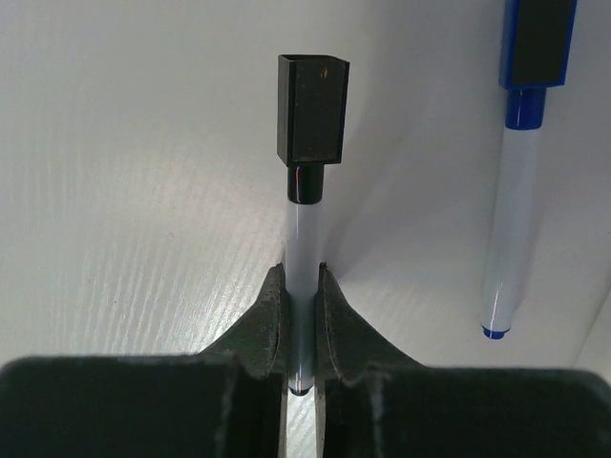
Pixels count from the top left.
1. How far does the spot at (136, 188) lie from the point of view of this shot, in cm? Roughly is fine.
~15 centimetres
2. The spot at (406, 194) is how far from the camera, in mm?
~128 millimetres
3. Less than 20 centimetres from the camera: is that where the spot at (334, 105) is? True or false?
true
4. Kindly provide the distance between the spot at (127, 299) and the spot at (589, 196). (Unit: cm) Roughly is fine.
~18 centimetres
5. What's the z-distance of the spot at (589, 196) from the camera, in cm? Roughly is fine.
~11 centimetres
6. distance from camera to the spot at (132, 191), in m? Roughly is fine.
~0.15 metres
